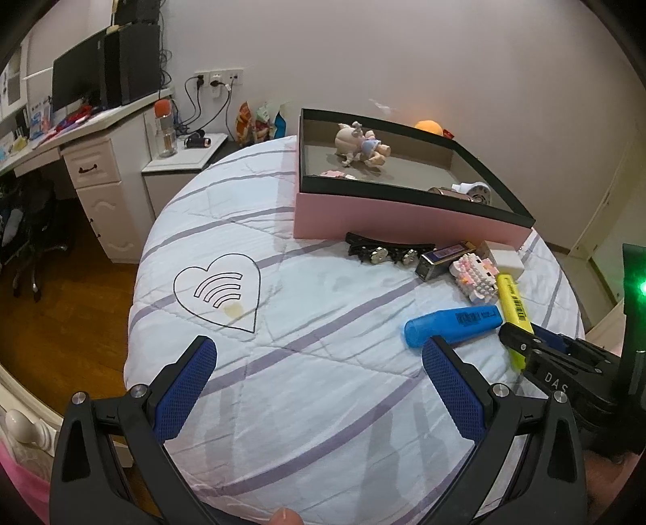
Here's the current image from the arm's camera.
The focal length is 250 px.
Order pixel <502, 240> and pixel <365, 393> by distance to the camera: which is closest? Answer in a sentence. The nearer to the camera, of pixel <502, 240> and pixel <365, 393>, is pixel <365, 393>.
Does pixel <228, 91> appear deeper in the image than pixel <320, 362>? Yes.
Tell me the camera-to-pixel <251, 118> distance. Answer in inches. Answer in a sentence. Relative to the camera, pixel <251, 118> sits at a depth of 37.7 inches.
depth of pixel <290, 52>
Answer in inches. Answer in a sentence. From the viewpoint of this photo, pixel <290, 52> is 31.6 inches away.
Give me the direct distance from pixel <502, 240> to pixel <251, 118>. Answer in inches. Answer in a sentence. From pixel <502, 240> to pixel <251, 118> it is 43.0 inches.
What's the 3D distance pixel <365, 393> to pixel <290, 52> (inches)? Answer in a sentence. distance from pixel <365, 393> to pixel <290, 52> is roughly 48.8 inches
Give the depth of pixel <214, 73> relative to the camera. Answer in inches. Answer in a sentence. The z-distance from the camera to pixel <214, 73> is 32.7 inches.
